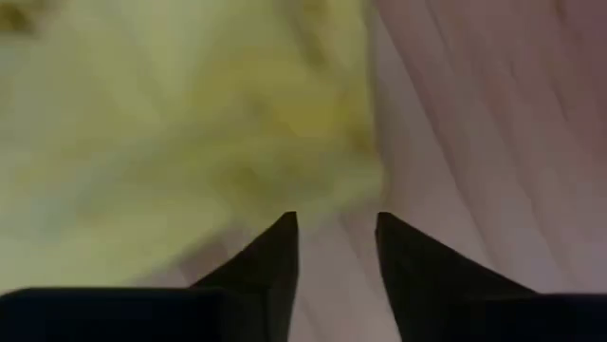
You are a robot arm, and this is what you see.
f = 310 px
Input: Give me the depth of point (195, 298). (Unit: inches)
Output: 1.4 inches
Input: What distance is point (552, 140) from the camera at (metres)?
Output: 0.134 metres
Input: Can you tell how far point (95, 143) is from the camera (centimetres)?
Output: 15.2 centimetres
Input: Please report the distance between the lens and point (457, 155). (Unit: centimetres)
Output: 13.9 centimetres
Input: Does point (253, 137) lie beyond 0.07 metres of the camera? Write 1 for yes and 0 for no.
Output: 1
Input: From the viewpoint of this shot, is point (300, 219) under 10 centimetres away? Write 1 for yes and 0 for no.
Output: 0
